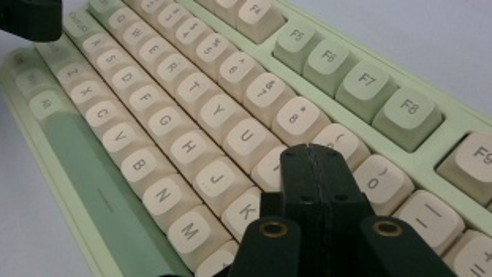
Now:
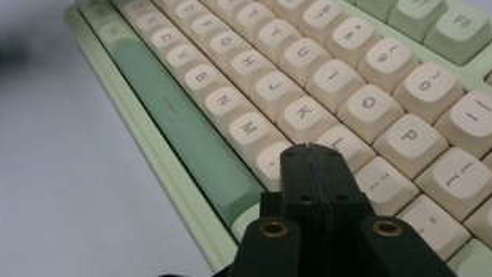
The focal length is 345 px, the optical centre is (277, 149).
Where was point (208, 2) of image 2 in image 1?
[148, 68]
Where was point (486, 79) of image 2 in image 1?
[436, 169]
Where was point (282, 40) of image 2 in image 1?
[224, 120]
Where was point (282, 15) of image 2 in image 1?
[225, 87]
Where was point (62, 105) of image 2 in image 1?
out of view
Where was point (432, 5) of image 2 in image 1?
[379, 86]
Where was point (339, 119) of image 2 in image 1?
hidden
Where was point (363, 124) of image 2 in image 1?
hidden
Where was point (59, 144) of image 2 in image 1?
out of view
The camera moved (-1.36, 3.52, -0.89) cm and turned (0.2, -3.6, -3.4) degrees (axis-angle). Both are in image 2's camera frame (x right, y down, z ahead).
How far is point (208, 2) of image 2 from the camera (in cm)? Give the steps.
Match in image 1: (148, 68)
Lens distortion: small
Without the rotation = (148, 68) rotated by (-0.2, 3.6, 3.4) degrees = (177, 64)
Disparity in y = 64 - 2 = 62 px
Pixels from centre = 64 - 149 = -85 px
Depth = (focal length × move down - pixels from centre × move ahead) / disparity = (345 × 3.52 - (-85) × (-0.89)) / 62 = (1214.4 - 75.65) / 62 = 1138.75 / 62 = 18.4 cm
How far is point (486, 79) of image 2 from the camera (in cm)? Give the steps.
Match in image 1: (436, 169)
Lens distortion: small
Without the rotation = (436, 169) rotated by (-0.2, 3.6, 3.4) degrees = (462, 181)
Disparity in y = 181 - 79 = 102 px
Pixels from centre = 181 - 149 = 32 px
Depth = (focal length × move down - pixels from centre × move ahead) / disparity = (345 × 3.52 - 32 × (-0.89)) / 102 = (1214.4 - (-28.48)) / 102 = 1242.88 / 102 = 12.2 cm
